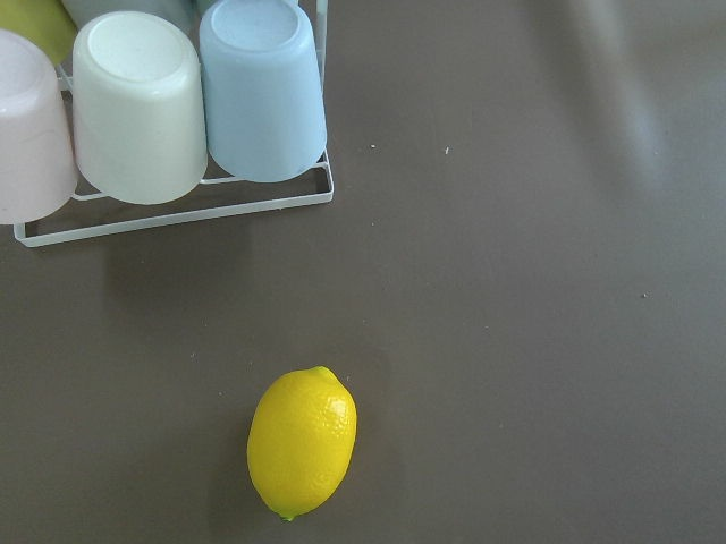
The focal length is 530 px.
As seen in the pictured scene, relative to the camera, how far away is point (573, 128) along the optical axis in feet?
1.539

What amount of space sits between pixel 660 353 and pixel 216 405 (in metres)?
0.342

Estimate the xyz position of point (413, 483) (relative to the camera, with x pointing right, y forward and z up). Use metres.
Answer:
(0.035, 0.366, -0.144)

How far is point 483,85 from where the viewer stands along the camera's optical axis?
471 millimetres

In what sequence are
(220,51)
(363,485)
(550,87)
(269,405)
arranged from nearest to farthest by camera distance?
(220,51) < (269,405) < (363,485) < (550,87)

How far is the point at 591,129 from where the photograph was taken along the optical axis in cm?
47.1

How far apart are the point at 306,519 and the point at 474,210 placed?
265mm

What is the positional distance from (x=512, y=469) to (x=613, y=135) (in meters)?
0.305

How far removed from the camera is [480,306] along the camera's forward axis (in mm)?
410

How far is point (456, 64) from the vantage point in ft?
1.558

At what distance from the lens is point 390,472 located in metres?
0.366

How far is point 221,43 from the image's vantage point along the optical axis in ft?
0.857

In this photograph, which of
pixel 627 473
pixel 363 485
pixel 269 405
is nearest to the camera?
pixel 269 405

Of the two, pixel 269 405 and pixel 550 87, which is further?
pixel 550 87

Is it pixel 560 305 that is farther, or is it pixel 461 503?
pixel 560 305

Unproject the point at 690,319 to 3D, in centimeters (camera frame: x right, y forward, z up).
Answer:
(26.6, 42.8, -3.6)

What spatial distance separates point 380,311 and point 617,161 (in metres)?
0.255

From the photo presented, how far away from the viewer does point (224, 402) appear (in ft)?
1.201

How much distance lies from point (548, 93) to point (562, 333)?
22.1 centimetres

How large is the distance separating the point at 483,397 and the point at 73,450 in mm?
284

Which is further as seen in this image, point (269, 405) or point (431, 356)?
point (431, 356)

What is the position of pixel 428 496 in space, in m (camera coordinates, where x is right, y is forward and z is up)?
(0.045, 0.364, -0.153)

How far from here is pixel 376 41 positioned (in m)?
0.472
